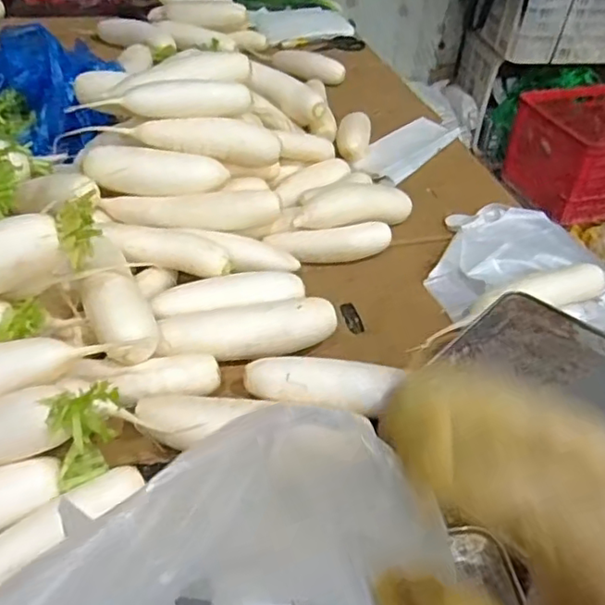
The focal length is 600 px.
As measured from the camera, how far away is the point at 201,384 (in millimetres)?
731

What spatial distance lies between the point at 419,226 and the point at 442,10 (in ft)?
4.31

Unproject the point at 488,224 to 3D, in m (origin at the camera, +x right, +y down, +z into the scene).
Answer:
(0.320, -0.135, 1.027)

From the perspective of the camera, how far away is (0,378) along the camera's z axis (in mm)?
633

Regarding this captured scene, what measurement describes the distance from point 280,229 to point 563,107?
138.3 centimetres

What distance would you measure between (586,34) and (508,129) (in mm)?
436

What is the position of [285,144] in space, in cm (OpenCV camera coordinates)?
(-3.1, -28.3, 107.1)

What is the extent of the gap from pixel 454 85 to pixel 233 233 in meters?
1.57

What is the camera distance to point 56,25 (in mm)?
1489

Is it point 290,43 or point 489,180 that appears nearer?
point 489,180

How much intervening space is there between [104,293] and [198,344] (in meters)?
0.13

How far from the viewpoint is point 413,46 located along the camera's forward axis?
208.8 centimetres

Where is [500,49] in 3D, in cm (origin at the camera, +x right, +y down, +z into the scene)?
(64.1, -82.2, 191.7)

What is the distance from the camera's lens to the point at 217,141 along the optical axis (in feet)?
3.08

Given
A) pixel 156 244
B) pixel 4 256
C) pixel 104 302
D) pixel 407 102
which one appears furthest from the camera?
pixel 407 102

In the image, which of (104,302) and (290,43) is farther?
(290,43)

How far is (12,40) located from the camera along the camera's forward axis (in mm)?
1039

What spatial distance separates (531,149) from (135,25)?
51.40 inches

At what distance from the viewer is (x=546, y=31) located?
1777 mm

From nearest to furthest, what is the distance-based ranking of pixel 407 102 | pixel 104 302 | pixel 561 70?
pixel 104 302, pixel 407 102, pixel 561 70

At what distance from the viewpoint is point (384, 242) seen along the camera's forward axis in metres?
0.95

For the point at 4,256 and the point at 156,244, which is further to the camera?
the point at 156,244

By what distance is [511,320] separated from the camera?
740mm
